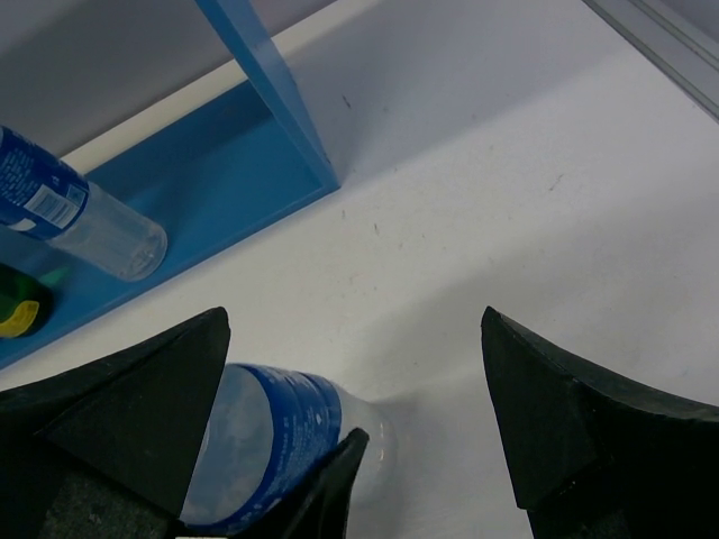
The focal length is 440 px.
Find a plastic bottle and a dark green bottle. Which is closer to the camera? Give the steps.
Plastic bottle: at (51, 204), depth: about 32.8 cm
Dark green bottle: at (26, 300), depth: about 42.1 cm
Depths: 32.8 < 42.1
Closer: plastic bottle
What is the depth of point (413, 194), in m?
0.38
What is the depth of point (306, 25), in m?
0.53
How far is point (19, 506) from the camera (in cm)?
6.6
